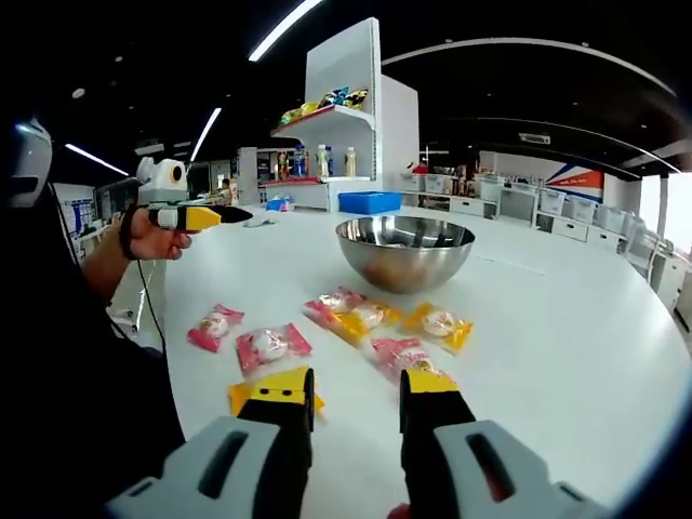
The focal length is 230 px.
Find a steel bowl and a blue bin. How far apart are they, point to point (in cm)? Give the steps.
Steel bowl: at (407, 254), depth ≈ 23.7 cm
Blue bin: at (366, 202), depth ≈ 96.2 cm
Gap across the image ≈ 24.3 cm
Depth gap = 96.2 - 23.7 = 72.5 cm
Distance = √(gap across the image² + depth gap²) = √(24.3² + 72.5²) = 76.5 cm
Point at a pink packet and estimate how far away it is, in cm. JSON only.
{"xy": [217, 323], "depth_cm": 22.1}
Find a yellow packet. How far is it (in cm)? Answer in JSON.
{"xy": [428, 321], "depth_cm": 23.2}
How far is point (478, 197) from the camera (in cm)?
212.7
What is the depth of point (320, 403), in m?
0.145
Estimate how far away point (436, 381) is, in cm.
8.6
